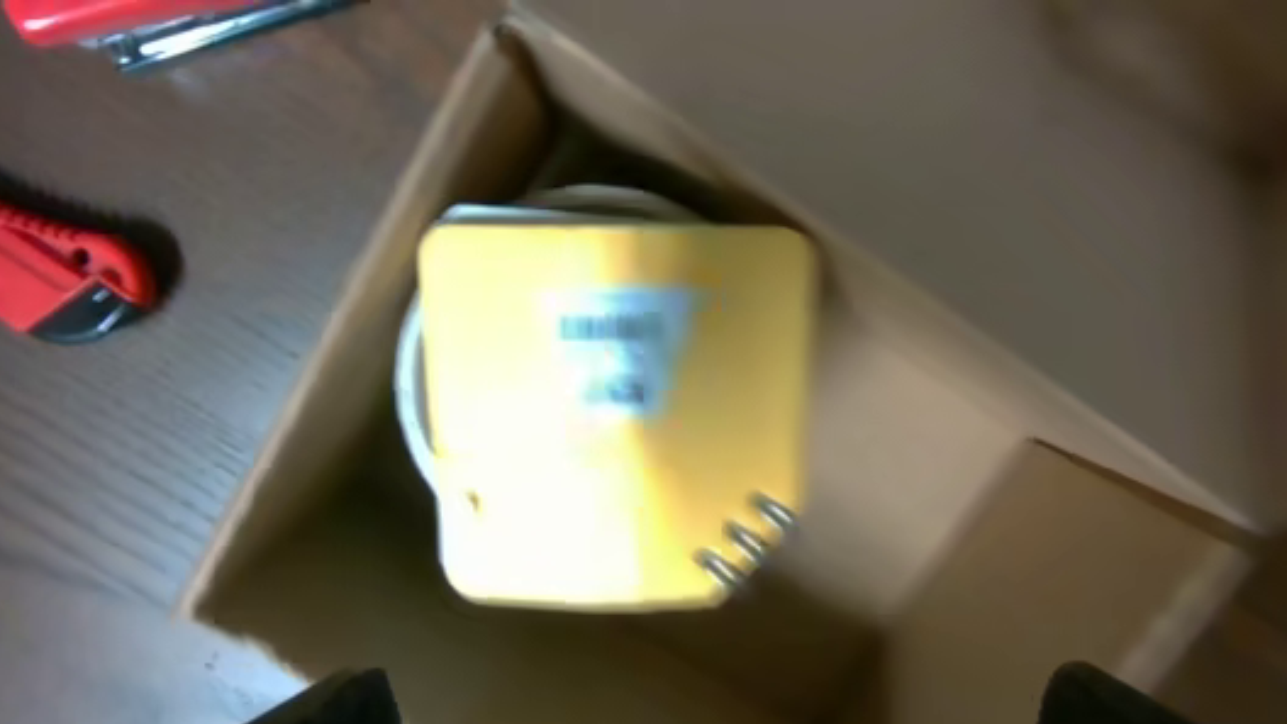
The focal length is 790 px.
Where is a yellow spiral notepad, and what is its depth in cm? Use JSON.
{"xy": [615, 332], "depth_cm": 15.9}
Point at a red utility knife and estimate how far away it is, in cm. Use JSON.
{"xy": [52, 276], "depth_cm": 22.0}
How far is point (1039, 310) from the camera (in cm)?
17.1
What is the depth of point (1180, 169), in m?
0.230
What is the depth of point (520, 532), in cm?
17.0
